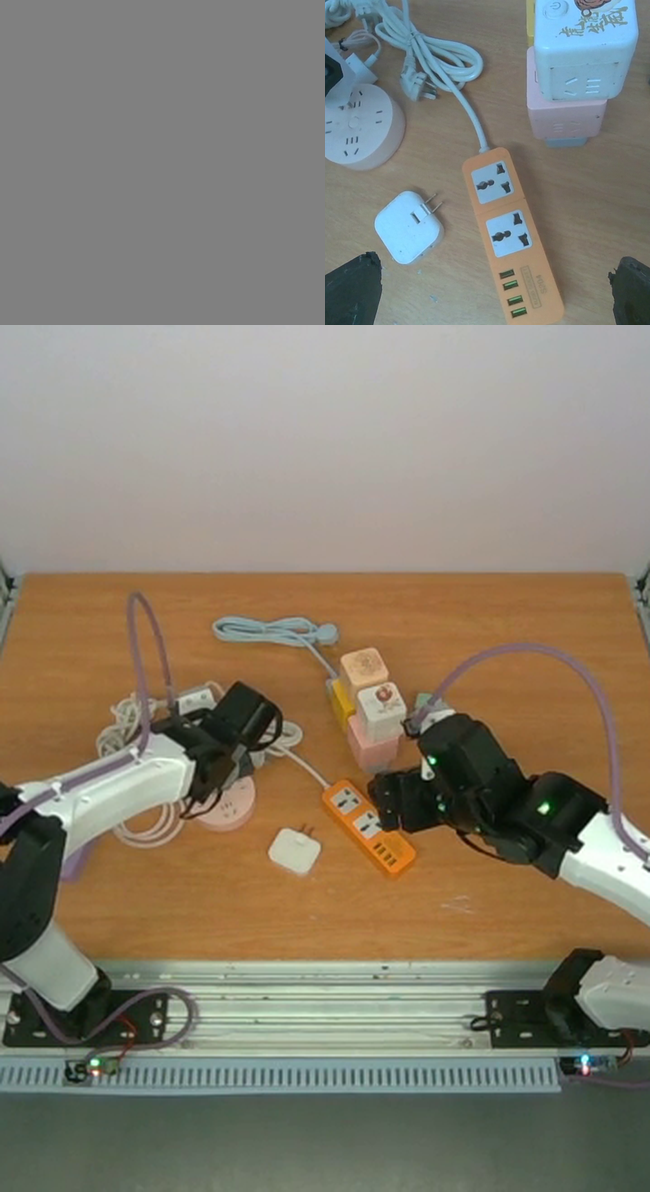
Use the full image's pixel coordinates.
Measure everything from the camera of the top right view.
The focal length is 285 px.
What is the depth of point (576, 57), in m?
0.161
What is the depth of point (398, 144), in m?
0.330
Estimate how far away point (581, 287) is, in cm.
25.1
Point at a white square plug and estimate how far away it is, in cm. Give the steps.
Position in the image: (408, 227)
Opposite edges: (384, 244), (441, 202)
Apparent size = sqrt((441 - 384)**2 + (244 - 202)**2) = 71 px
Physical size ~ 7.1 cm
Distance = focal length * physical size / apparent size = 285 * 7.1 / 71 = 28.5 cm
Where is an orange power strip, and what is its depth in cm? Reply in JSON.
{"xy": [508, 231], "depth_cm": 24.9}
